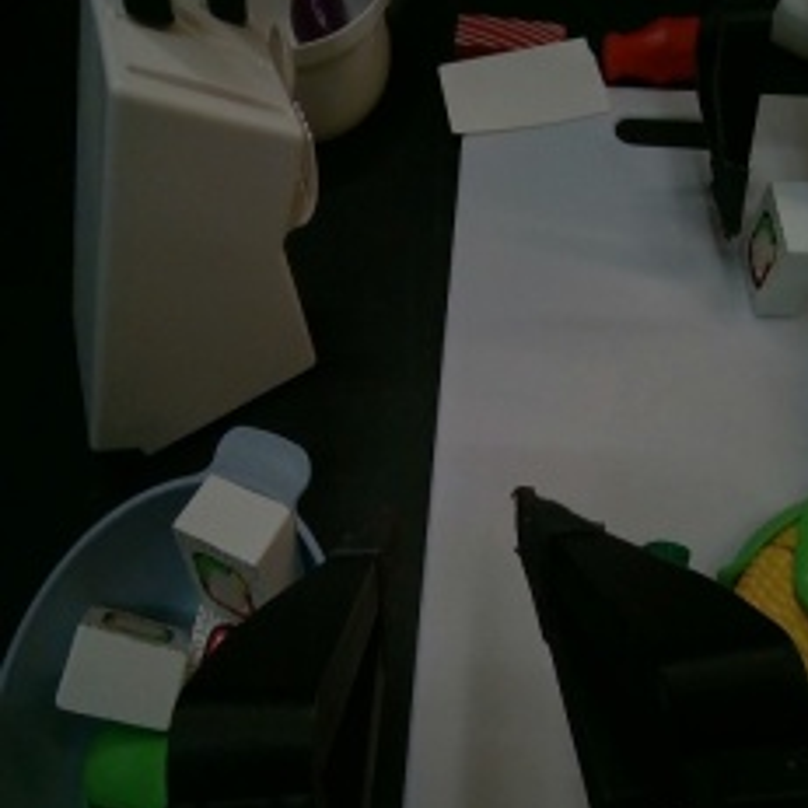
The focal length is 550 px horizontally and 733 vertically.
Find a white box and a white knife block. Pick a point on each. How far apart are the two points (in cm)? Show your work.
White box: at (239, 543), depth ≈ 18.5 cm
White knife block: at (197, 166), depth ≈ 19.6 cm
Gap across the image ≈ 10.2 cm
Depth gap = 19.6 − 18.5 = 1.1 cm
Straight-line distance = √(gap across the image² + depth gap²) = √(10.2² + 1.1²) = 10.3 cm
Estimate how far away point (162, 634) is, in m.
0.20
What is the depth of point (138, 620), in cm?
20.2
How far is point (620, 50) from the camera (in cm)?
36.2
